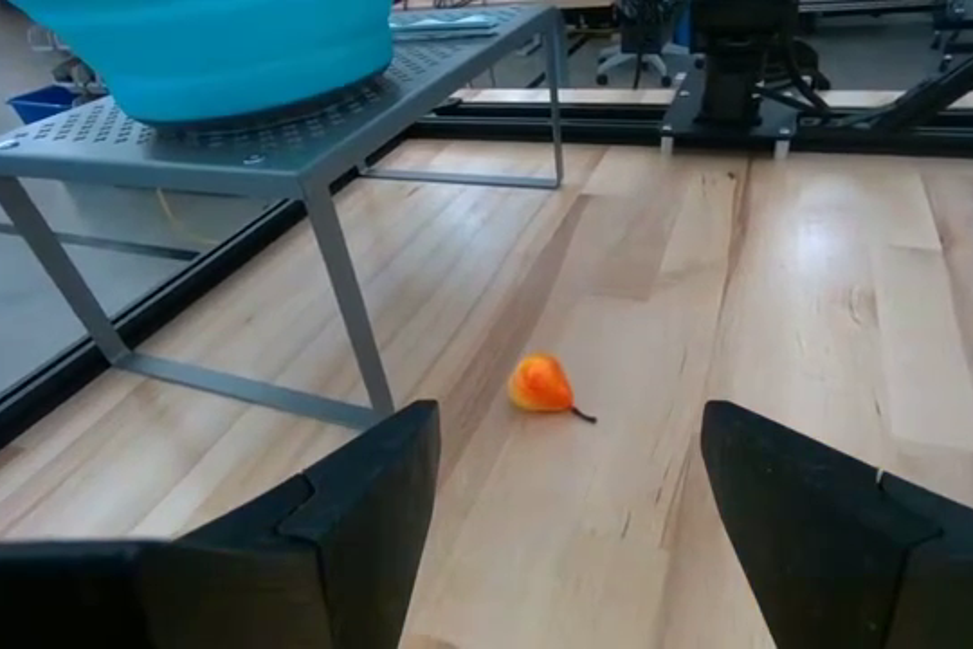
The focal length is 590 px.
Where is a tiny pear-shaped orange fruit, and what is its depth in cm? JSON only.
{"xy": [539, 386], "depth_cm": 31.2}
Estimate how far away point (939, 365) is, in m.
0.321
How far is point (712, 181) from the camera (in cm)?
52.5
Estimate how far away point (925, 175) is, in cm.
49.2
